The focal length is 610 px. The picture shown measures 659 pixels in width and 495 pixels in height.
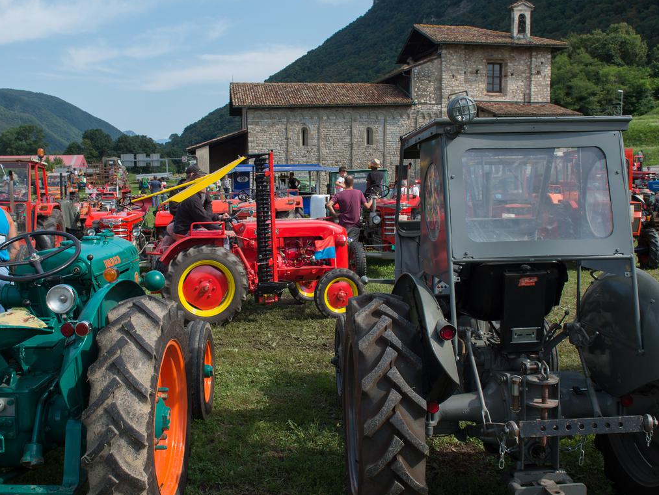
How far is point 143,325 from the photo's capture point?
277 cm

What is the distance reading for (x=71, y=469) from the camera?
250 cm

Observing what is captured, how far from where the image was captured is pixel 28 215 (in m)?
11.0

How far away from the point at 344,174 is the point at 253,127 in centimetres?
2634

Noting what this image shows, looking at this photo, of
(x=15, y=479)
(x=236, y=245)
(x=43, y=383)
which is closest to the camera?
(x=43, y=383)

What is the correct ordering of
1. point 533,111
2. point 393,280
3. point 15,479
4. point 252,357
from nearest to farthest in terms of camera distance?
point 15,479, point 393,280, point 252,357, point 533,111

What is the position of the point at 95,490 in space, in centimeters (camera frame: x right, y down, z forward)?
(-94, 97, 236)

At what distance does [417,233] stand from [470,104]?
1.56 metres

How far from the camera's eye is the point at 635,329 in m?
2.87

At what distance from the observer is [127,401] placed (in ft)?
8.12

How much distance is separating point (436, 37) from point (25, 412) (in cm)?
4133

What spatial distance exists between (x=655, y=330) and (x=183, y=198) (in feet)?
15.6

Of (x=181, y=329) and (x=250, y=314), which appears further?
(x=250, y=314)

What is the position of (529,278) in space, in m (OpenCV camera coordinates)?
(0.95, 0.15, 2.98)

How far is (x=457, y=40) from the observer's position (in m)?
40.0

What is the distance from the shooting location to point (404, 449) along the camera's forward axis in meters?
2.60

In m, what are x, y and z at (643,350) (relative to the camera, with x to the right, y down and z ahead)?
(1.41, 0.47, 2.85)

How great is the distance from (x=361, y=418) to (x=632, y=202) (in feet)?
35.3

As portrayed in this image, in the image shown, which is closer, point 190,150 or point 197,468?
point 197,468

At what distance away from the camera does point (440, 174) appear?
9.51 feet

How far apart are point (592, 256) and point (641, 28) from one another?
92.5 meters

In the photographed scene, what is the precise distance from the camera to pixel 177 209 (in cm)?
766

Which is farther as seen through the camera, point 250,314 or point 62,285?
point 250,314
